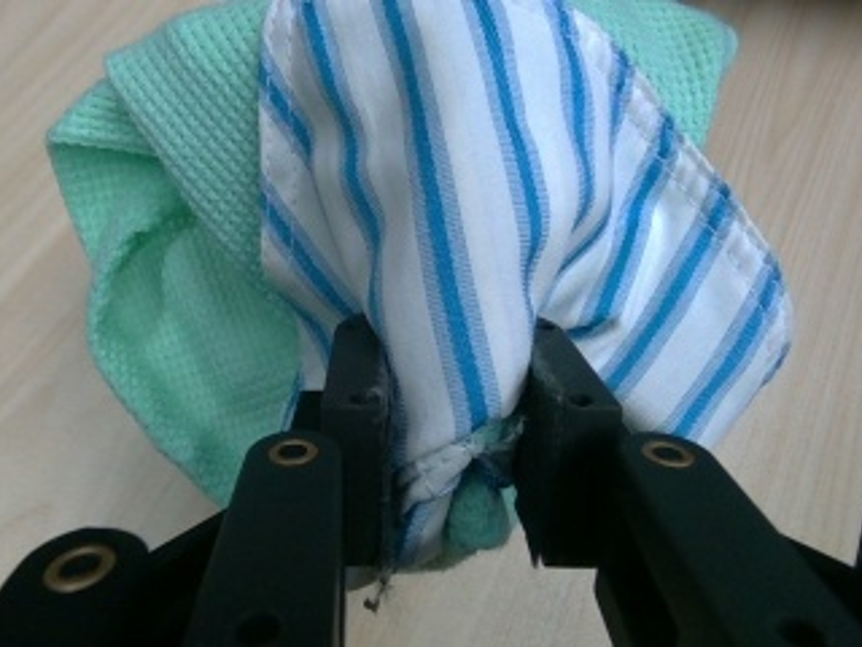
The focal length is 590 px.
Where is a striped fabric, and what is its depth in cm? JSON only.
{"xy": [494, 195], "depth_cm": 8.4}
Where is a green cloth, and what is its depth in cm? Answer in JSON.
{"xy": [152, 141], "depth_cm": 11.4}
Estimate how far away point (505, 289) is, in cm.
8.4
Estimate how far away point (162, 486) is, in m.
0.179
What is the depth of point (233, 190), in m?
0.112
